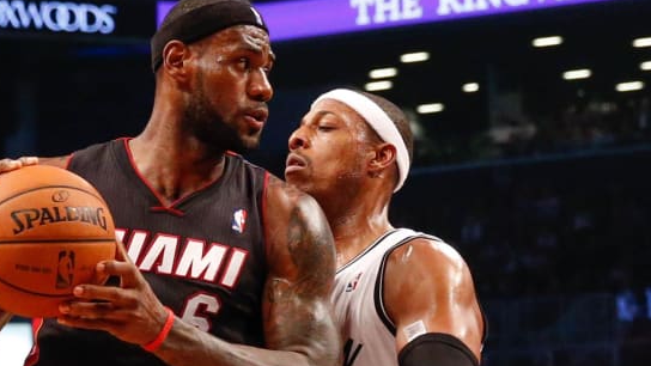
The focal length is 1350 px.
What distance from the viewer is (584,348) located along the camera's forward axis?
52.3 ft

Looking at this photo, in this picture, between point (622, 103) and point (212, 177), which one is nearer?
point (212, 177)

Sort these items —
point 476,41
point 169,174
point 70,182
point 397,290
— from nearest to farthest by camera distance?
point 70,182, point 169,174, point 397,290, point 476,41

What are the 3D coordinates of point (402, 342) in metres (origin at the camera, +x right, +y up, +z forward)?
(0.26, -0.54, 4.55)

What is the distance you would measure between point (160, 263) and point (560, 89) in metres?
21.4

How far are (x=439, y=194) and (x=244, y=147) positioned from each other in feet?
63.9

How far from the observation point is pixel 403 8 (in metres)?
21.8

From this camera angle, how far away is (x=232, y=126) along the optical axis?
12.7 ft

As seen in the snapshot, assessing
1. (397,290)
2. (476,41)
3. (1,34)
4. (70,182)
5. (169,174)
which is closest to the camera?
(70,182)

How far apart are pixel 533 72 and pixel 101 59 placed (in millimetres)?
7843

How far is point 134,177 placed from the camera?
394 cm

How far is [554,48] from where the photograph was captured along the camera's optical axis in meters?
24.2

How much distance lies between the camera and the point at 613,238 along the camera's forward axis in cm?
1963

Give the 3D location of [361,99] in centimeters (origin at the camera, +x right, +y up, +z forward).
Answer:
(15, 34, 546)

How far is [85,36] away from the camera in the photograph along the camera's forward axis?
20.5 metres

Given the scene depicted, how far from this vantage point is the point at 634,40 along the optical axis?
931 inches

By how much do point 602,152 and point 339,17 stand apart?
483 cm

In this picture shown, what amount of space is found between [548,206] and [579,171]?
1.33 metres

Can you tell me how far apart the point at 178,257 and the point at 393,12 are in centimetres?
1843

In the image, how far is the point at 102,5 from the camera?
20737 mm

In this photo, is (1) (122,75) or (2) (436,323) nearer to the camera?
(2) (436,323)

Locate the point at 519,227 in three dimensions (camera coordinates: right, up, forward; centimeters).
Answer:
(303, -70, 2112)

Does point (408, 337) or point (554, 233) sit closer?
point (408, 337)
